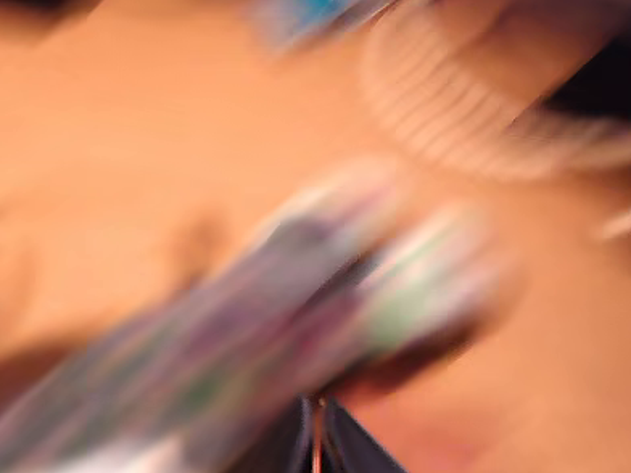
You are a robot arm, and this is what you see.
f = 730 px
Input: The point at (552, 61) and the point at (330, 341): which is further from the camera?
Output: point at (552, 61)
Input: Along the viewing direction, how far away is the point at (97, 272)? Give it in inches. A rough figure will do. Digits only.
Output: 15
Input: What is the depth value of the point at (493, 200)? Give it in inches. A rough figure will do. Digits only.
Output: 16
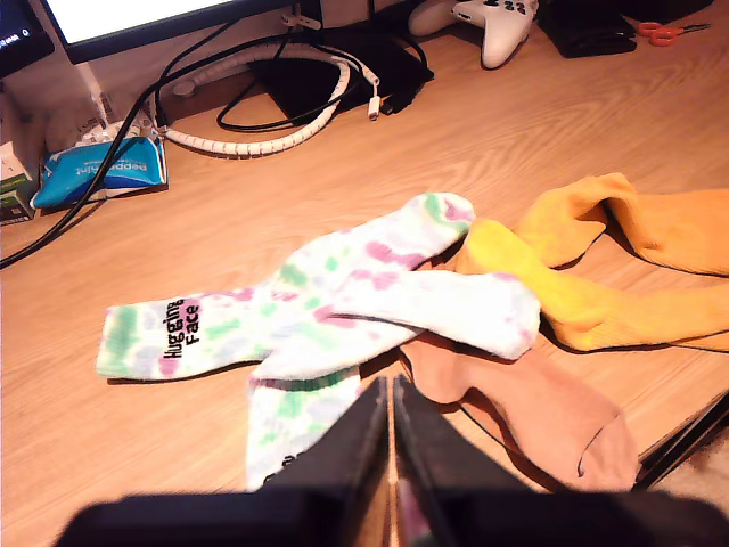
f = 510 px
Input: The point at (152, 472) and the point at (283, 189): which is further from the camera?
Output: point at (283, 189)
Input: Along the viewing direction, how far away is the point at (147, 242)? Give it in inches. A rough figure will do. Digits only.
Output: 18
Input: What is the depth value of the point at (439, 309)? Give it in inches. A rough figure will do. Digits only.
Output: 13
